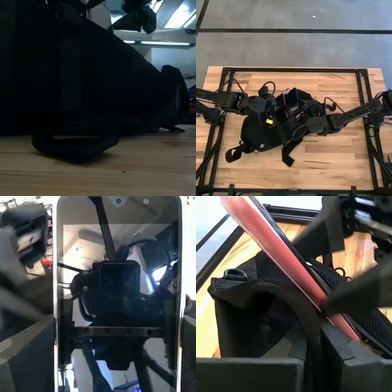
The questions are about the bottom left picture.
(1) gap between jaw tips and the phone at pixel (119,278)?
Solution: 1.2 in
